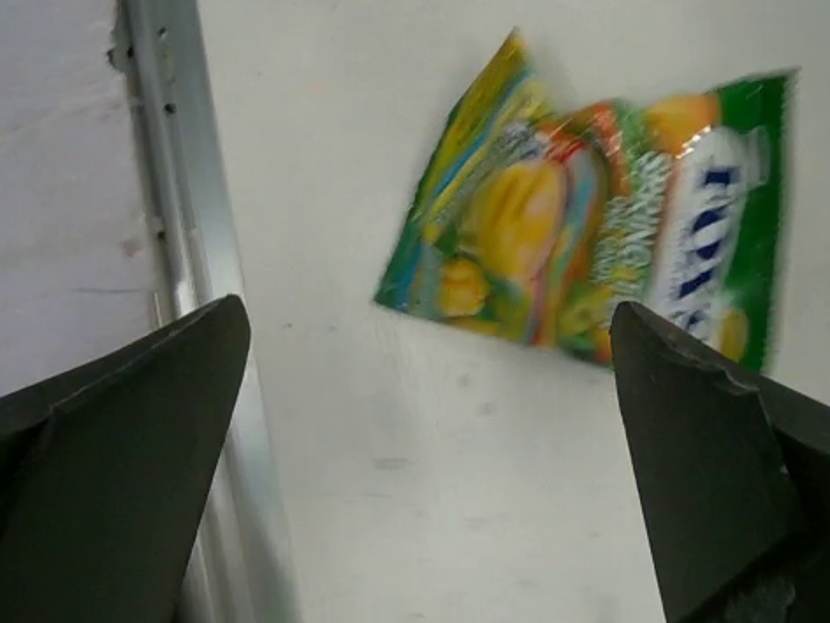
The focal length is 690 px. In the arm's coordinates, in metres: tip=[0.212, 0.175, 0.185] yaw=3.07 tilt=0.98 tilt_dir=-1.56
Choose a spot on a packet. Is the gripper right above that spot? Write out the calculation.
Packet: pixel (549, 217)
Spot straight below the gripper: (482, 309)
Gap right in the image ≈ 0.028 m
Gap up in the image ≈ 0.035 m
Image right, in the arm's axes = (cos(yaw), sin(yaw)) = (cos(3.07), sin(3.07)) = (-0.997, 0.072)
Image up, in the arm's axes = (-sin(yaw), cos(yaw)) = (-0.072, -0.997)
Move = gap right × image right + gap up × image up = 0.028 × (-0.997, 0.072) + 0.035 × (-0.072, -0.997) = (-0.030, -0.033) m
Goal = tip + move = (0.212, 0.175) + (-0.030, -0.033) = (0.182, 0.142) m
Length of the move = √((-0.030)² + (-0.033)²) = 0.045 m
Lined up (within 0.02 m)? 0.045 ≥ 0.02, so no
